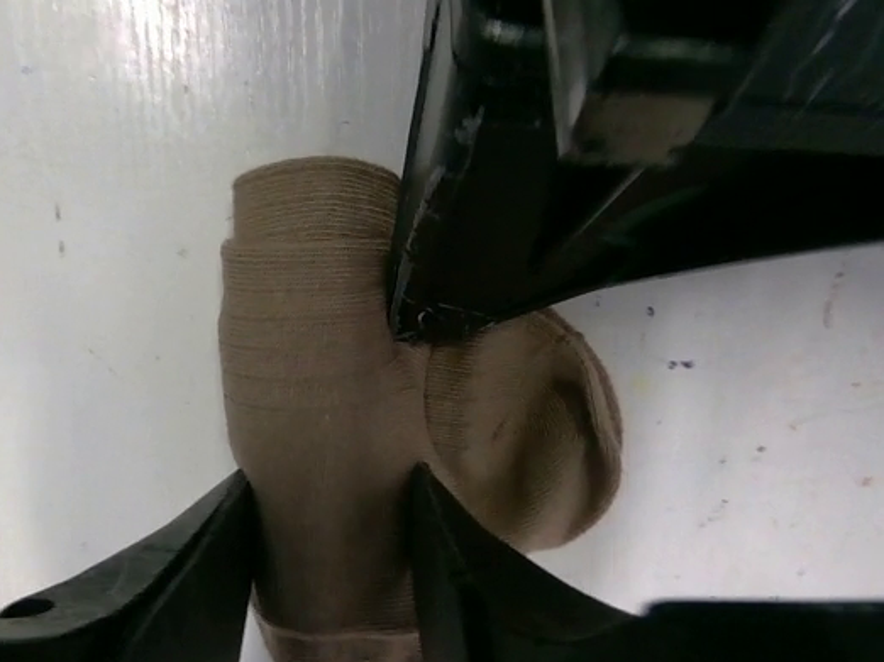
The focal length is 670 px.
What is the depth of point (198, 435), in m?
0.165
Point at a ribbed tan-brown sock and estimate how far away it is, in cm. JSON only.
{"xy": [336, 407], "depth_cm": 12.9}
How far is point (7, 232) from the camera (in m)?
0.149
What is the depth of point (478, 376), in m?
0.150
